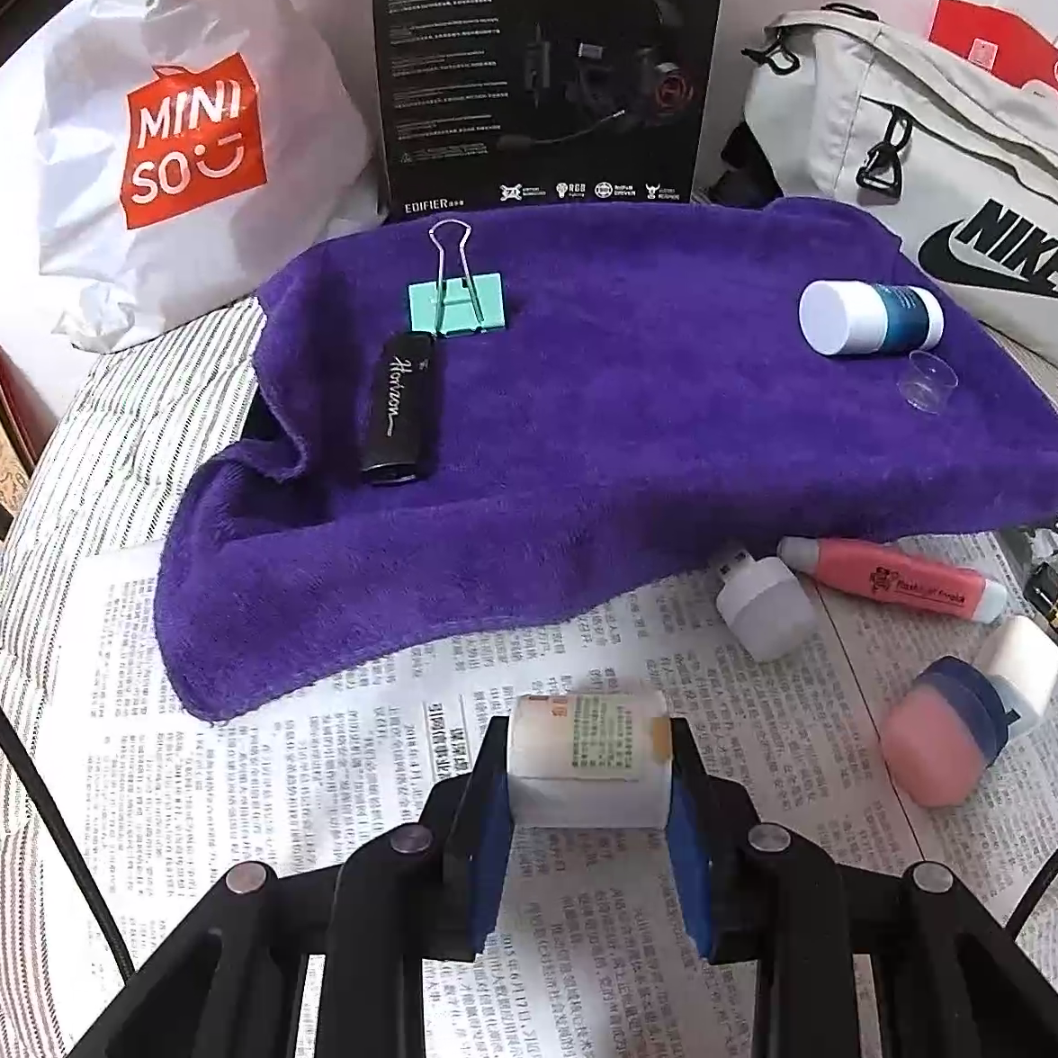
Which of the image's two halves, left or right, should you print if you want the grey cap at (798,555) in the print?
Right.
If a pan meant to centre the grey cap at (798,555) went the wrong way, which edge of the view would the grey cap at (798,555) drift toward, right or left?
Right.
